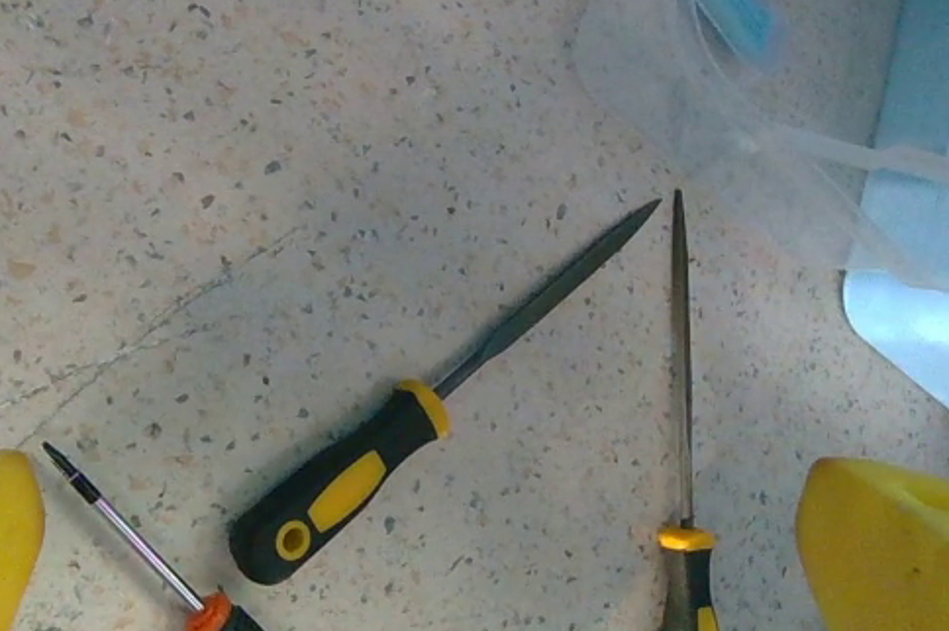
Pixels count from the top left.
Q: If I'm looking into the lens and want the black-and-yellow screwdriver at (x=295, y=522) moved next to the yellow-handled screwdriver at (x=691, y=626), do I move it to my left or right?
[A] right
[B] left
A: B
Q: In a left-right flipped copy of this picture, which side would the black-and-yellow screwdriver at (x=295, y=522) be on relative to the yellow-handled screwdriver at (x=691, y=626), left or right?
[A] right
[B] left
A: A
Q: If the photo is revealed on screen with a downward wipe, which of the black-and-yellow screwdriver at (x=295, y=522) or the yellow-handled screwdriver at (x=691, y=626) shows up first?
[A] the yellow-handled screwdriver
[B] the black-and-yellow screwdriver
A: B
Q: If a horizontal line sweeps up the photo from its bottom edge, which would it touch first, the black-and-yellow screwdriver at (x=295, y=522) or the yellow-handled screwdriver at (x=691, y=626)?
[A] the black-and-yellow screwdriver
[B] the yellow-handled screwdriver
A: B
